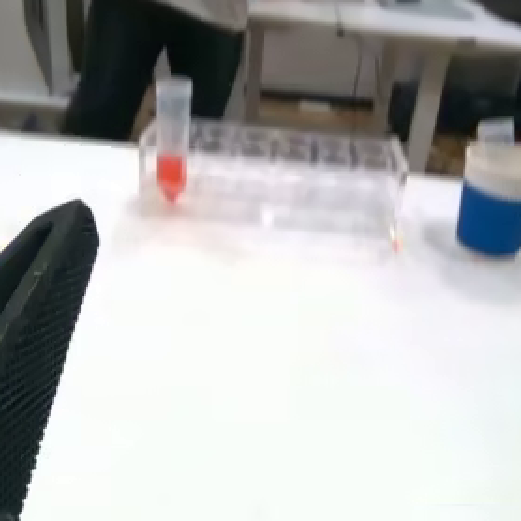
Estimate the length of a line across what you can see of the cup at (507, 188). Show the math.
True size ~ 9.9 cm
Endpoints: (500, 254), (513, 146)
Size in the image = sqrt((513 - 500)**2 + (254 - 146)**2) = 109 px
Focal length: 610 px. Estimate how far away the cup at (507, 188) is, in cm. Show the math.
Distance = focal length * true size / size in the image = 610 * 9.9 / 109 = 55.4 cm
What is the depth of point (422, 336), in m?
0.446
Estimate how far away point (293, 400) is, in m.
0.378
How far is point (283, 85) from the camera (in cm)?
360.0
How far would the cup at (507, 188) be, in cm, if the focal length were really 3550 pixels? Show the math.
Distance = focal length * true size / size in the image = 3550 * 9.9 / 109 = 322.4 cm
